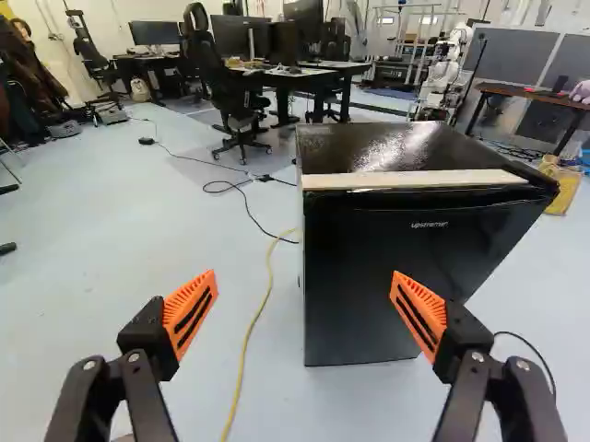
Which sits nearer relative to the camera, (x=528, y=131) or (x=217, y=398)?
(x=217, y=398)

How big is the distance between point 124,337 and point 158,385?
0.031 meters

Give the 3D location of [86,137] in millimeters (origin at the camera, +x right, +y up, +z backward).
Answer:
(-3079, 1313, -3041)

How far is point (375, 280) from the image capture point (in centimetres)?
51.7

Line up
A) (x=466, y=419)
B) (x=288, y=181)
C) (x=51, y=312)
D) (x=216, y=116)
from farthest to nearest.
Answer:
(x=216, y=116), (x=288, y=181), (x=51, y=312), (x=466, y=419)

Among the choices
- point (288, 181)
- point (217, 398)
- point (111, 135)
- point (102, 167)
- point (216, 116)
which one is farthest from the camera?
point (216, 116)

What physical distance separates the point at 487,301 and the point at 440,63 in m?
2.447

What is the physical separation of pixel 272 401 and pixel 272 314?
33.2cm

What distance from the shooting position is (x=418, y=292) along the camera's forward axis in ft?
0.482

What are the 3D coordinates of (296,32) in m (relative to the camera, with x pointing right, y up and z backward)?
(-0.058, 1.613, -1.768)

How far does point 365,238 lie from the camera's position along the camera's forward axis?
0.427 m

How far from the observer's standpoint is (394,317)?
0.644 metres

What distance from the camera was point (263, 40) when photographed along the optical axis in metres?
2.220

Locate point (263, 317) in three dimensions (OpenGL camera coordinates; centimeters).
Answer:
(-18.7, -40.6, -102.2)

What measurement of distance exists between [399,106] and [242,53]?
11.101 feet

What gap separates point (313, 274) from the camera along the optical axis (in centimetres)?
49.4

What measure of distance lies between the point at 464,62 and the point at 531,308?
9.006 feet

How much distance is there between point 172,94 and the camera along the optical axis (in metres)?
4.905

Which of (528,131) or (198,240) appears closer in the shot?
(198,240)

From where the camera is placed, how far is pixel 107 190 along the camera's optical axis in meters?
1.913

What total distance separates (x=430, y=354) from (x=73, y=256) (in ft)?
6.214

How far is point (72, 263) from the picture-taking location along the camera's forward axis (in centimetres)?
126.7

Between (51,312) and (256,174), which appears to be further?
(256,174)
